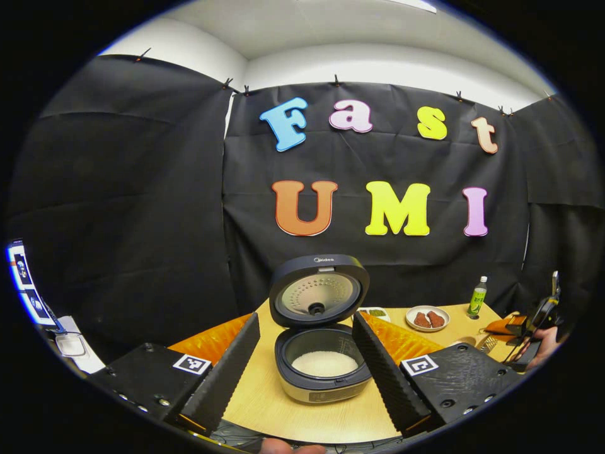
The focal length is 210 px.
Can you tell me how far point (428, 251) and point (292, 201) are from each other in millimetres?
713

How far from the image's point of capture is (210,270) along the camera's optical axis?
0.90m

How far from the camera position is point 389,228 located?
2.857ft

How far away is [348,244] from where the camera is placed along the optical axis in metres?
0.91

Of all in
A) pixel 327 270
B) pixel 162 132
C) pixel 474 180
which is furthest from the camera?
pixel 474 180

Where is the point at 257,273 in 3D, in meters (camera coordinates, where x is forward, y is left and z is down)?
(1.007, 0.237, 0.277)

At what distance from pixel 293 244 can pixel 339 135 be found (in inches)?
25.40

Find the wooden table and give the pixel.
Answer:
(265, 403)

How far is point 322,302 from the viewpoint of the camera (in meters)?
0.43

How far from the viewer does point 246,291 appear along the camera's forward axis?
1018 millimetres

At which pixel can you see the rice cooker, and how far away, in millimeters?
(321, 378), 268 millimeters

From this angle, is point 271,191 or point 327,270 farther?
point 271,191

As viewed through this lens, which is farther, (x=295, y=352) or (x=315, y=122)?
(x=315, y=122)

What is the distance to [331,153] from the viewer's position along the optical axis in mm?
898

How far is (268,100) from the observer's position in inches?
35.58

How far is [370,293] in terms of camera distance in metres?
0.89

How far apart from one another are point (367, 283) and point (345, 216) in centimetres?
54.5

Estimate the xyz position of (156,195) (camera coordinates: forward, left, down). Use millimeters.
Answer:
(658, 601, -149)

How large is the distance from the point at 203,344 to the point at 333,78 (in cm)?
132.0
